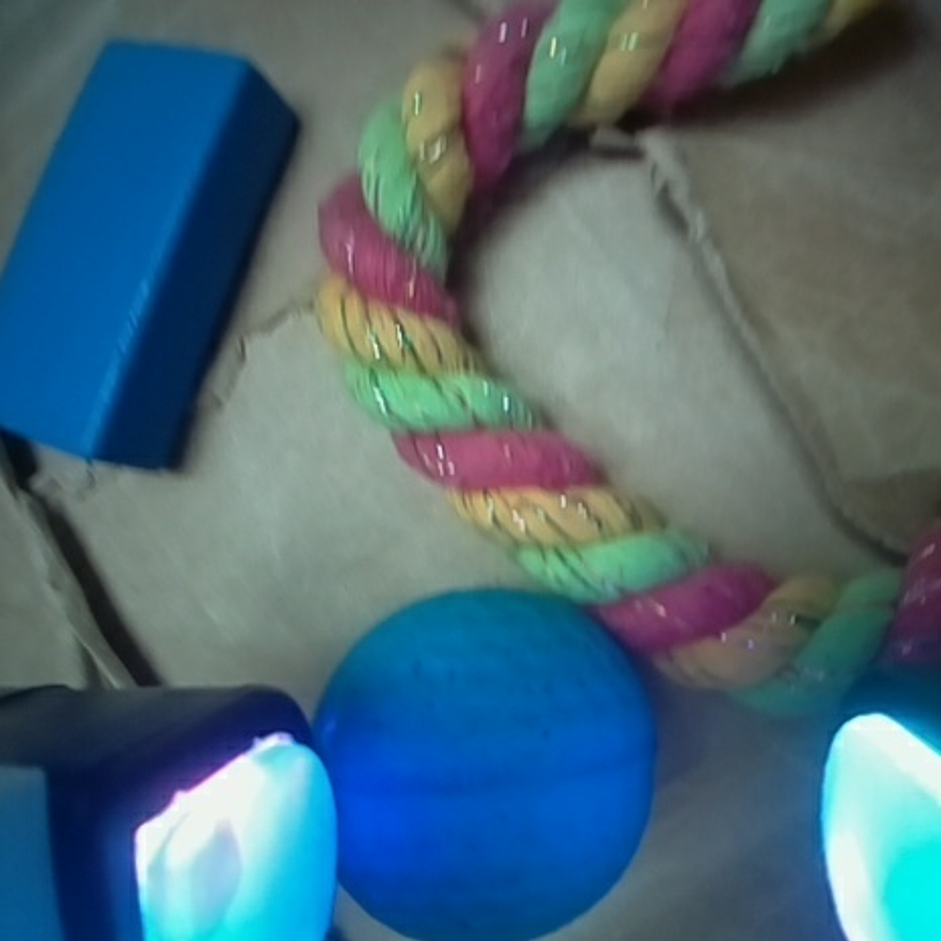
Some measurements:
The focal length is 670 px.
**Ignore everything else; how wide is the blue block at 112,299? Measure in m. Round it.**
Around 0.03 m.

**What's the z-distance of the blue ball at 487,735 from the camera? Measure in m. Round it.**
Around 0.07 m.

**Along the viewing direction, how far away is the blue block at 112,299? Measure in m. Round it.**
Around 0.09 m.

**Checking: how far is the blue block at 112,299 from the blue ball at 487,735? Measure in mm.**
Around 79 mm.

